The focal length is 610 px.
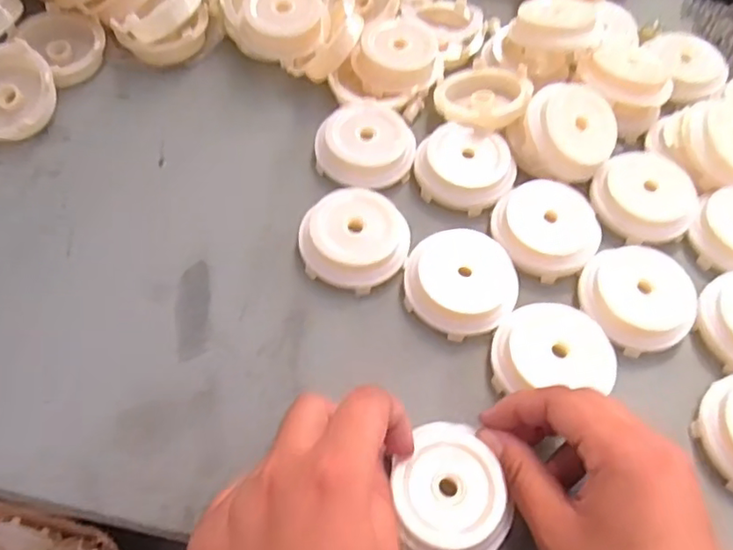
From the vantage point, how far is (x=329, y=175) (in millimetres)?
358

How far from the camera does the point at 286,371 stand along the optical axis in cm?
29.8

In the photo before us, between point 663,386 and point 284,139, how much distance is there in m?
0.251

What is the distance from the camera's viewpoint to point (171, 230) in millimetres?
335

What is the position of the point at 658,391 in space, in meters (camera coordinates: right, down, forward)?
(0.148, 0.059, 0.311)

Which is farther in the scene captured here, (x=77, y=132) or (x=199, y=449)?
(x=77, y=132)

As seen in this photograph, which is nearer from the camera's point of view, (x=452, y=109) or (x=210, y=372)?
(x=210, y=372)

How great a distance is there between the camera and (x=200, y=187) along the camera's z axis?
1.152 feet

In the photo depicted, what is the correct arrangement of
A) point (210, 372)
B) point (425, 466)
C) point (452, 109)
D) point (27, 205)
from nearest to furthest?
1. point (425, 466)
2. point (210, 372)
3. point (27, 205)
4. point (452, 109)

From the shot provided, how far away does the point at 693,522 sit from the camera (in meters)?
0.216

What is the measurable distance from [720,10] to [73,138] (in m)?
0.455

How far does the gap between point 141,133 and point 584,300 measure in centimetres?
27.1

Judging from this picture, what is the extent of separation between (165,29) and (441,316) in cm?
24.7

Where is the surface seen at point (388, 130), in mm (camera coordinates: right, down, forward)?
(13, -85, 360)

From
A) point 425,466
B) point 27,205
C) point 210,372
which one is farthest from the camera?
point 27,205

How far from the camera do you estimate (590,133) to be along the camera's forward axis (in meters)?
0.355

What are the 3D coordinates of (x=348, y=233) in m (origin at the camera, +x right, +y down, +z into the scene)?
(-0.009, -0.022, 0.320)

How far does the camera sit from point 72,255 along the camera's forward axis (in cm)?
32.4

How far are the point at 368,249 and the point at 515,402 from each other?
4.30 inches

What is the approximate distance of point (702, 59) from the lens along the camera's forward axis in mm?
409

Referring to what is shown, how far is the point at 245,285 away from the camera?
0.318 metres

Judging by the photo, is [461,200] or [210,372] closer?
[210,372]

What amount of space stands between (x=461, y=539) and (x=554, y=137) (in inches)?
8.69
